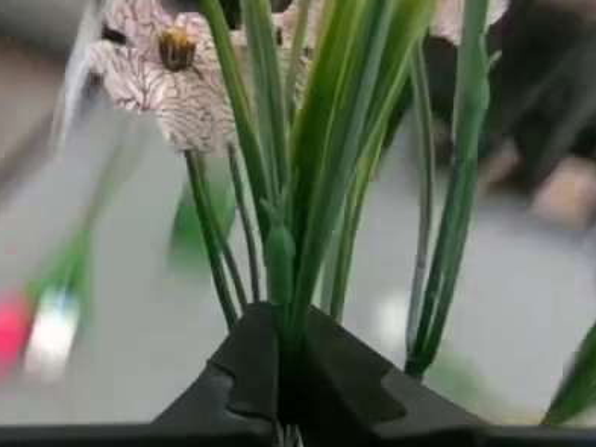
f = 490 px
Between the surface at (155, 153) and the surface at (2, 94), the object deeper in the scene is the surface at (2, 94).
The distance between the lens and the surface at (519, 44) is 0.39 m.
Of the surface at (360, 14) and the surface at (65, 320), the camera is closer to the surface at (360, 14).
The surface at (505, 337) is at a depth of 0.56 m.
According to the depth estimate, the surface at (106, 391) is 0.37 m from the camera.
